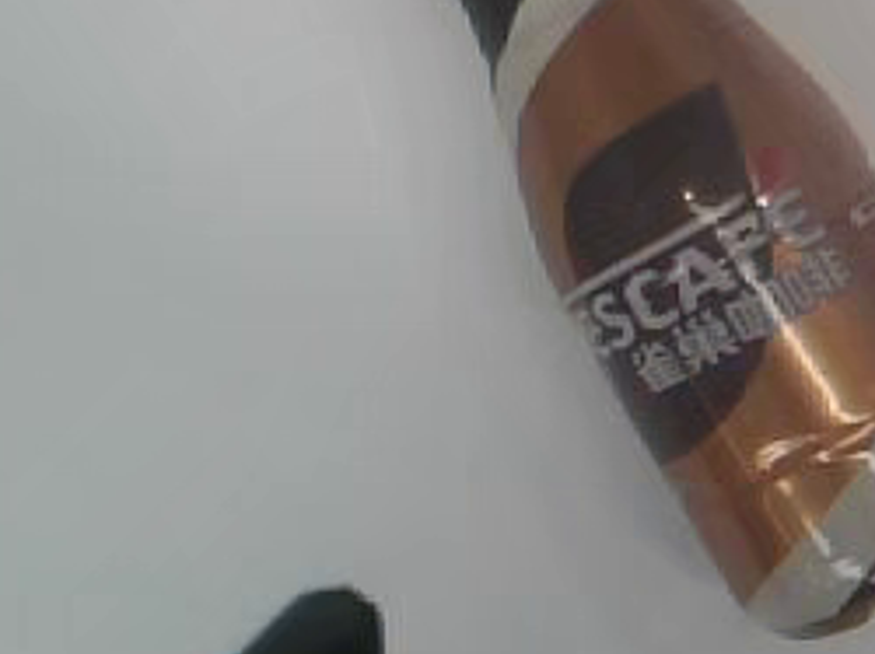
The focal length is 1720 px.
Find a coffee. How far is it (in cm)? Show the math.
Location: (691, 320)
Opposite edges: (529, 227), (804, 67)
Size in pixels = √((804 − 529)² + (227 − 67)²) = 318 px
True size ≈ 5.3 cm
Depth = focal length × true size / size in pixels = 1720 × 5.3 / 318 = 28.7 cm
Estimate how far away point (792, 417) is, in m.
0.27
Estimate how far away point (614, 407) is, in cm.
32.3
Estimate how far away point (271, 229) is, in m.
0.32
